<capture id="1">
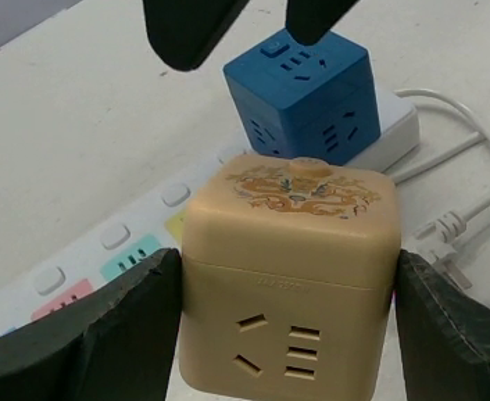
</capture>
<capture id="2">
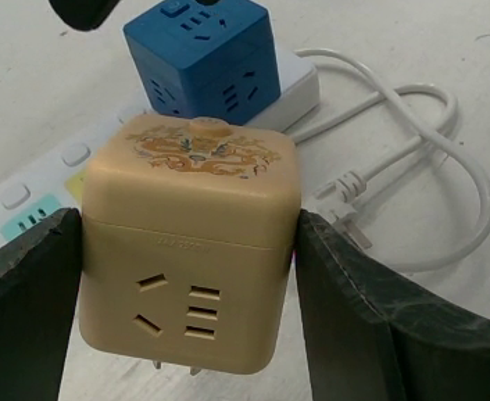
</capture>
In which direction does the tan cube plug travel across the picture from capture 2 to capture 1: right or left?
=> right
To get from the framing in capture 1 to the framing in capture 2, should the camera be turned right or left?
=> right
